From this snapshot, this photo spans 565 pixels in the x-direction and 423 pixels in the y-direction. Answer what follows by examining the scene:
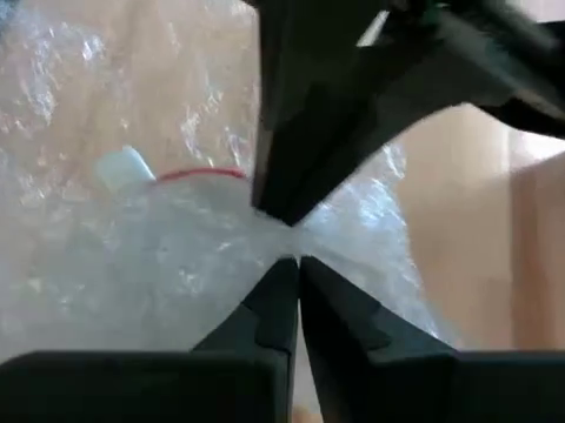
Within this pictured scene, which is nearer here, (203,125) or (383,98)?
(383,98)

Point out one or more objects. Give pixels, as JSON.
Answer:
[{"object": "mug", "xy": [205, 173]}]

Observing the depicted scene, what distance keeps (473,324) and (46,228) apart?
0.855 ft

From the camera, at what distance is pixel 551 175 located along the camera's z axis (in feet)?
0.996

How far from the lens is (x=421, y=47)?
0.285 ft

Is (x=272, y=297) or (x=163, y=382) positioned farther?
(x=272, y=297)

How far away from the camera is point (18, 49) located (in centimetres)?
20.7

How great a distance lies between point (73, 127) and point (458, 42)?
197 millimetres

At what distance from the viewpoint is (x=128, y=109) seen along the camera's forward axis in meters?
0.218

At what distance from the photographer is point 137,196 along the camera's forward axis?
0.605 feet

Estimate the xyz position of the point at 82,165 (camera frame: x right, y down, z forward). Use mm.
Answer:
(-106, -25, 200)

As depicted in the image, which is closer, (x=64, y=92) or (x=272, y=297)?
(x=272, y=297)

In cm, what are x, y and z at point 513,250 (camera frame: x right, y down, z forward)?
(16.6, 2.8, 27.7)

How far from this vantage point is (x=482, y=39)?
3.42 inches

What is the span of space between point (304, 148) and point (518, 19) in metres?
0.055

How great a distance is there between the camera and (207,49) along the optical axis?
0.791 feet

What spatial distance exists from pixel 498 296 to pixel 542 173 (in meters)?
0.110

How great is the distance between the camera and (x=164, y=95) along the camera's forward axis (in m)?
0.226
